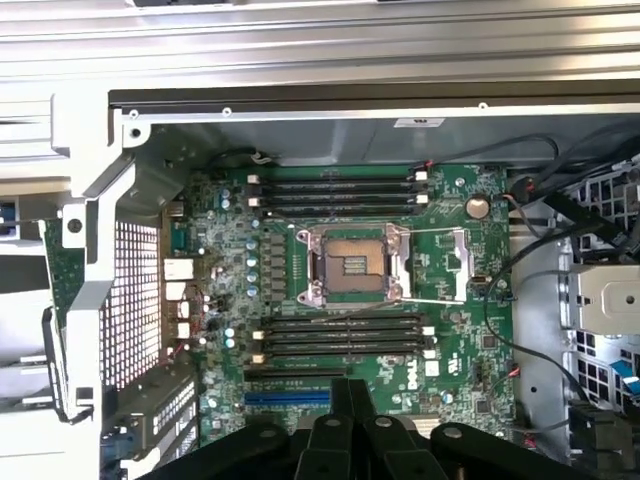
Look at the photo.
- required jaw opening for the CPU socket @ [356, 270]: 9 centimeters
